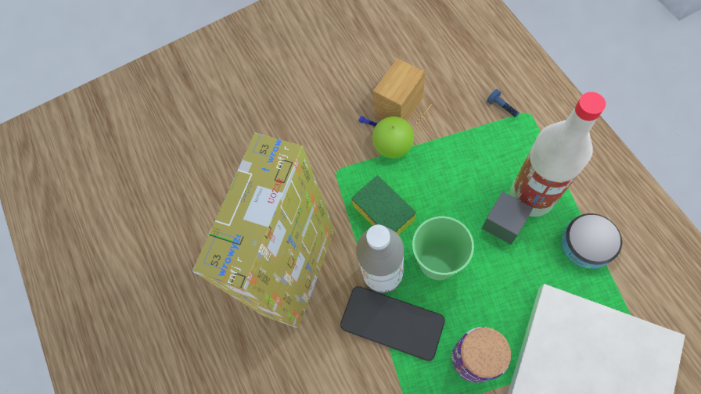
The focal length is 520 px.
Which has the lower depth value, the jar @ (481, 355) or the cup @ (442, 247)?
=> the jar
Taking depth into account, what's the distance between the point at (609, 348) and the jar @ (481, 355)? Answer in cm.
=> 21.9 centimetres
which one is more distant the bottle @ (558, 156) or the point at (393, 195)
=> the point at (393, 195)
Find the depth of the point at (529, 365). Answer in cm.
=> 76.8 centimetres
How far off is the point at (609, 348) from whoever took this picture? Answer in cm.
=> 76.7 centimetres
